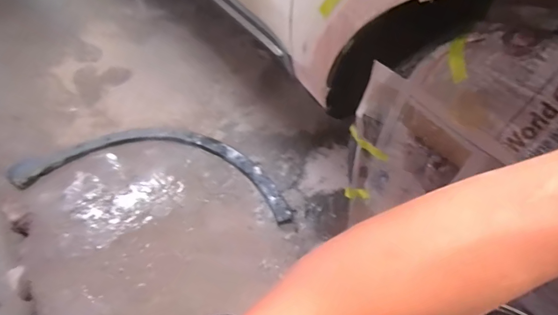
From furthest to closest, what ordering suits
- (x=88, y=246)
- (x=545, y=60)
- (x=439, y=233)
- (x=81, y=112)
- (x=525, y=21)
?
(x=81, y=112) → (x=88, y=246) → (x=525, y=21) → (x=545, y=60) → (x=439, y=233)

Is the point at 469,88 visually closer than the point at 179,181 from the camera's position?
Yes

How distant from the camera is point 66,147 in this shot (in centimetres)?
110.0

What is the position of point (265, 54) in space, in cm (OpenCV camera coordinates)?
(-4.8, -37.5, 132.6)

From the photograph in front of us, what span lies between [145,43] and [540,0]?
1266mm

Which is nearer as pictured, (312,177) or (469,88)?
(469,88)

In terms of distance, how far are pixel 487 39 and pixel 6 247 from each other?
1.477 meters

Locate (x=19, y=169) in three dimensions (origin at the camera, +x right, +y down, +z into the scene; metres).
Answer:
(-0.743, 0.034, 1.028)

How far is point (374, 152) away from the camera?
2.079 feet

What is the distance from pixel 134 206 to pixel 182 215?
13.5 centimetres

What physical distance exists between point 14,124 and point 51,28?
44.4 centimetres

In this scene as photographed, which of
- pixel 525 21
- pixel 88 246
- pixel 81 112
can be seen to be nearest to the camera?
pixel 525 21

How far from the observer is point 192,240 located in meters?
0.948

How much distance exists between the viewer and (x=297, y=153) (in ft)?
3.612

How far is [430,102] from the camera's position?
48.9cm

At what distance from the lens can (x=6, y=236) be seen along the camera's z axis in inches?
47.97

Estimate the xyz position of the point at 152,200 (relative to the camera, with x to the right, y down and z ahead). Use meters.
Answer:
(-0.351, 0.119, 1.005)

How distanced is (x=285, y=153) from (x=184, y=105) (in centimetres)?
38.5

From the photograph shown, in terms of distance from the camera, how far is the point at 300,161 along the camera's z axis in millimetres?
1085

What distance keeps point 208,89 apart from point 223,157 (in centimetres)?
30.7

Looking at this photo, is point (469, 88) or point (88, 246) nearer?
point (469, 88)

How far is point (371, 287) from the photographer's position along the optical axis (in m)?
0.213

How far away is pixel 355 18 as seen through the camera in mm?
483
